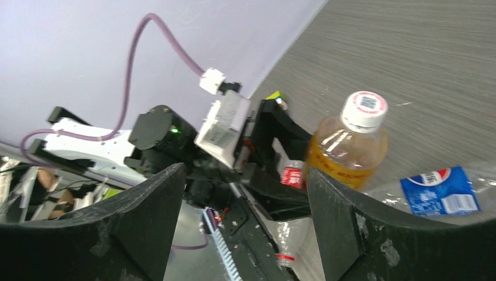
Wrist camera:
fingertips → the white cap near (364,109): 109 millimetres
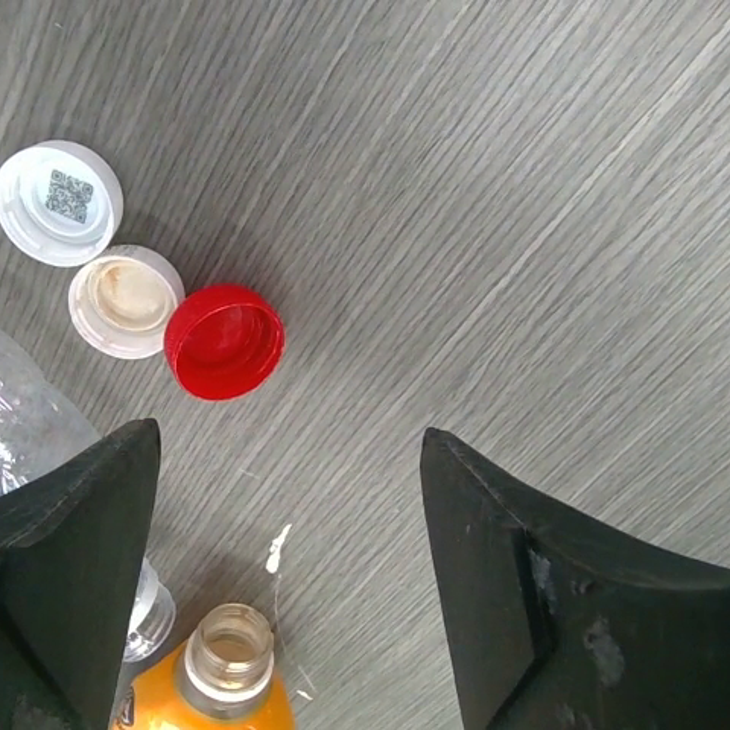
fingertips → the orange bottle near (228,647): 107 millimetres
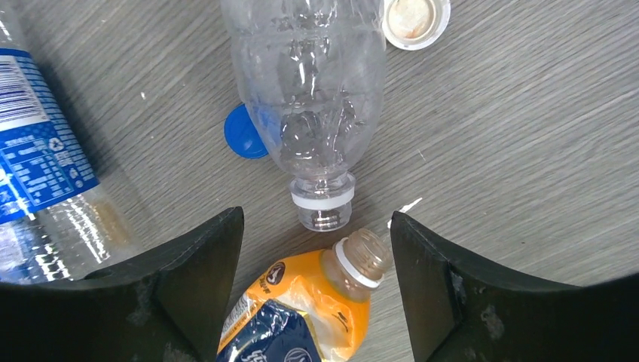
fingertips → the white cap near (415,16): 105 millimetres
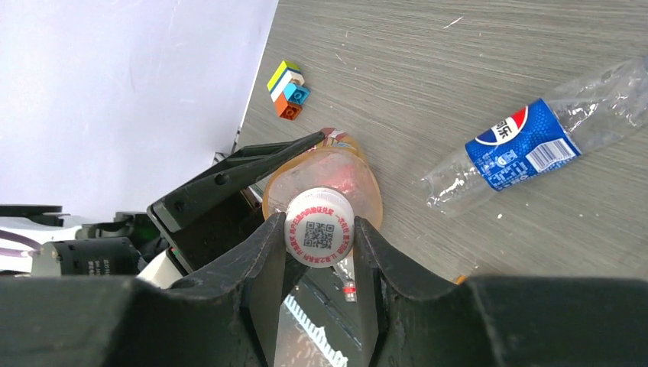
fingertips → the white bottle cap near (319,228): 16 millimetres
